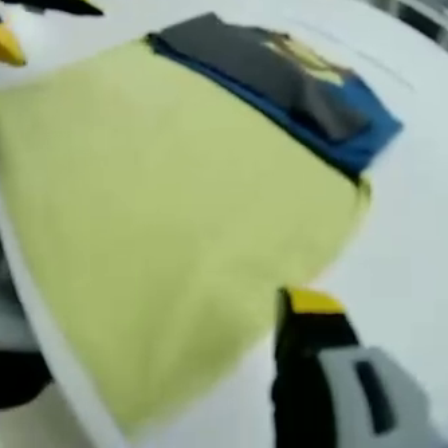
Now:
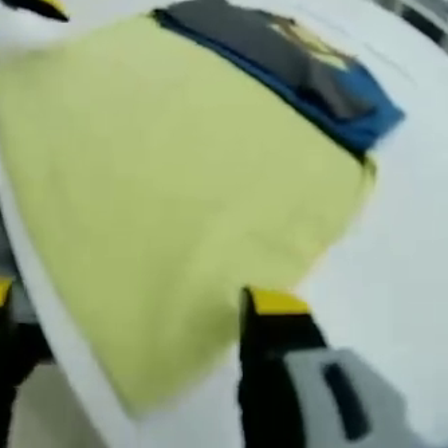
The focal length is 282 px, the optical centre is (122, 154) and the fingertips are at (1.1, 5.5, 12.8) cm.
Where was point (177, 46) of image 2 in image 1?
[170, 72]
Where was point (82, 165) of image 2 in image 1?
[78, 198]
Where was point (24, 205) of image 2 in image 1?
[22, 235]
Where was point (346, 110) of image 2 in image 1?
[341, 129]
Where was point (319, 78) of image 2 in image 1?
[313, 97]
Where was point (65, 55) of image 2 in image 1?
[60, 85]
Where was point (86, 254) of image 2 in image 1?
[81, 283]
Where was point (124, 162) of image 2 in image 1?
[118, 196]
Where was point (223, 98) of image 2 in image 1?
[216, 127]
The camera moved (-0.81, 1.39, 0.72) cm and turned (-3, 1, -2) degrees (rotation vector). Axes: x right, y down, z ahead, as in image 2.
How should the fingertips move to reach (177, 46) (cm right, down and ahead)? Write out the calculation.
In image 1: (170, 72)
Lens distortion: too large to triangulate
Depth by eye ≈ 30.4 cm
Right of the camera ≈ 6.3 cm
Down from the camera ≈ -12.5 cm
Offset = (right, down, depth) − fingertips = (6.3, -12.5, 30.4) − (1.1, 5.5, 12.8) = (5.2, -18.0, 17.6) cm
Would closing now pinch that exact spot? no
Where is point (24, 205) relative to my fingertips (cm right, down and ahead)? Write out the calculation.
In image 1: (22, 235)
Lens distortion: too large to triangulate
Depth by eye ≈ 17.7 cm
Right of the camera ≈ -6.5 cm
Down from the camera ≈ 3.4 cm
Offset = (right, down, depth) − fingertips = (-6.5, 3.4, 17.7) − (1.1, 5.5, 12.8) = (-7.6, -2.1, 4.9) cm
Would closing now pinch that exact spot? no
